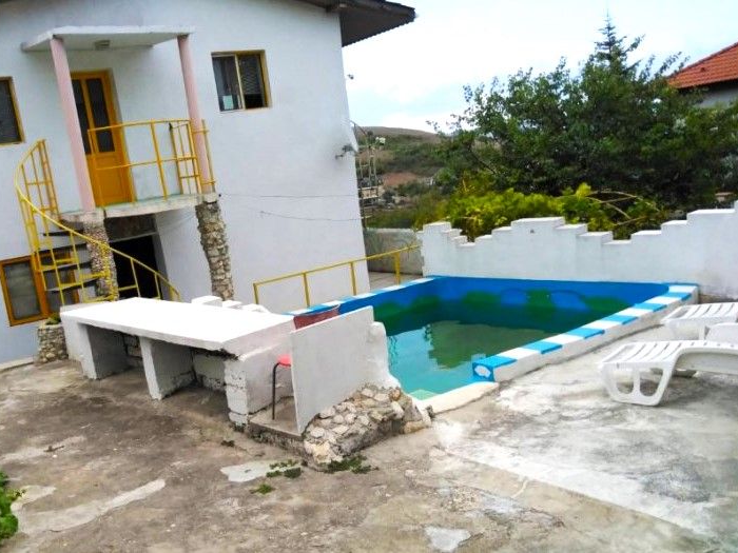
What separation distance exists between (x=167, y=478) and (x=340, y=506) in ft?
5.50

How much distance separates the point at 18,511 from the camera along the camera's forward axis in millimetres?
5480

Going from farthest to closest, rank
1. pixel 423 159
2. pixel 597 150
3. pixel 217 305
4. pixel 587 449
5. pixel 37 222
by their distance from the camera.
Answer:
1. pixel 423 159
2. pixel 597 150
3. pixel 37 222
4. pixel 217 305
5. pixel 587 449

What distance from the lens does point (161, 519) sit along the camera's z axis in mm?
5099

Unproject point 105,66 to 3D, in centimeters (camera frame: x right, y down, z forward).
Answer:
(-495, -395, 1308)

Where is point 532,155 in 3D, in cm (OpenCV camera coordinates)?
(387, -286, 1643)

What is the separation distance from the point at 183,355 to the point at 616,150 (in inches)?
436

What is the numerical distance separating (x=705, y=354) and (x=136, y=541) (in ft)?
17.0

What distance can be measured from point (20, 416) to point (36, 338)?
522cm

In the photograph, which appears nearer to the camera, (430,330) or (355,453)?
(355,453)

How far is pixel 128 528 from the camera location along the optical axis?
5005 millimetres

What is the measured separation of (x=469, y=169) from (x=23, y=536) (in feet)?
49.3

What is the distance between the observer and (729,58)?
2256cm

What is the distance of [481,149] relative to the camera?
59.6 ft

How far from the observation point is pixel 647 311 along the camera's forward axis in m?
10.1

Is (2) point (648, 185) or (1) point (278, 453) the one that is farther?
(2) point (648, 185)

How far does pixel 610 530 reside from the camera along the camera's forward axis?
4.43m

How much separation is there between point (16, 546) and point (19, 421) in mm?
3093

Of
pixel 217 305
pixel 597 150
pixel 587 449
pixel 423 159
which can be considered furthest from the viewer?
pixel 423 159

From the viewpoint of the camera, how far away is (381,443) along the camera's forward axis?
627cm

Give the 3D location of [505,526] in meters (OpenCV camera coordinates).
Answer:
(0.90, 1.65, 4.58)

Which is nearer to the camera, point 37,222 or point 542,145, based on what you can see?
point 37,222

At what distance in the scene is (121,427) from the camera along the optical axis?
720cm
